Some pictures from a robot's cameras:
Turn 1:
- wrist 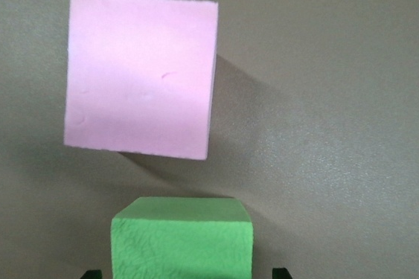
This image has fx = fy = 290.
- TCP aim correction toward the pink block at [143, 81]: Left 2 centimeters; up 10 centimeters.
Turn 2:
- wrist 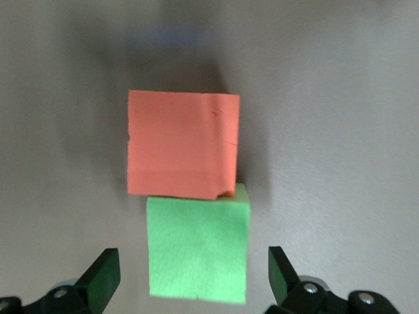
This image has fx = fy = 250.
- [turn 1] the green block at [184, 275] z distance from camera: 12 centimeters.
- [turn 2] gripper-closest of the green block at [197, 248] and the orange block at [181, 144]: The green block.
